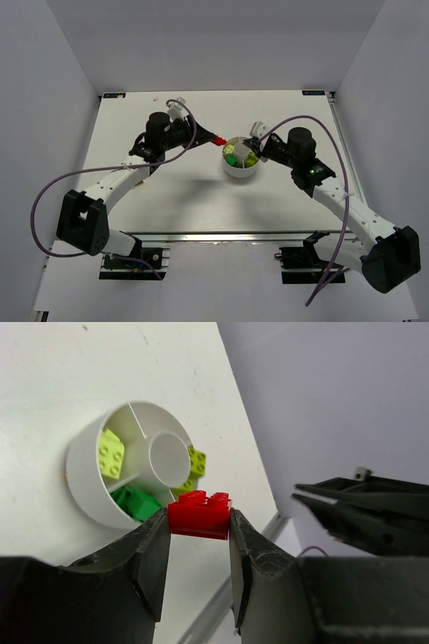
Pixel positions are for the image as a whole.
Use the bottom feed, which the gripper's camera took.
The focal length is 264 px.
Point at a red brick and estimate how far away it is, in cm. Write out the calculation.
Position in the image: (200, 515)
Opposite edges: (167, 511), (230, 516)
Apparent span = √((230 - 167)² + (516 - 511)²) = 63 px
Actual span ≈ 3.2 cm
Distance from the camera = focal length · actual span / apparent span = 264 · 3.2 / 63 = 13.4 cm
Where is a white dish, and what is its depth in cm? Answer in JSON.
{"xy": [84, 480], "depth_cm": 26.6}
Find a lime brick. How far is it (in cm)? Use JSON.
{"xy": [111, 452], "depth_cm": 28.0}
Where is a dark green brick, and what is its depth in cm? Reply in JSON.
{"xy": [137, 504], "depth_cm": 26.9}
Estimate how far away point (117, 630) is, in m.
0.068
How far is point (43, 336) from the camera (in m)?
0.318
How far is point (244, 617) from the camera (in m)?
0.075
